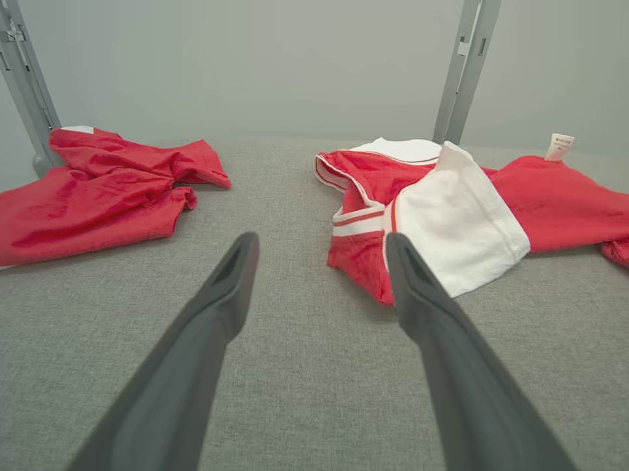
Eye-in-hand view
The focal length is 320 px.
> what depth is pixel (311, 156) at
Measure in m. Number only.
0.435
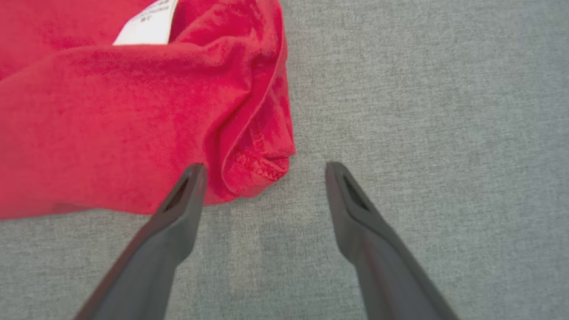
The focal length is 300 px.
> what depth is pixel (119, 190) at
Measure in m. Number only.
0.116
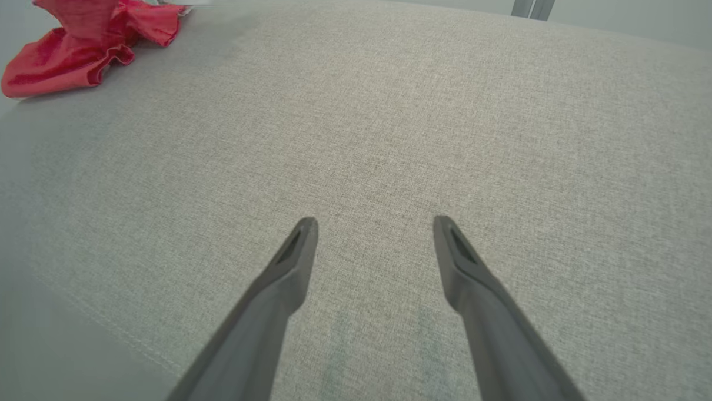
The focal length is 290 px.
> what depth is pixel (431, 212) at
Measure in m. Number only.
0.195
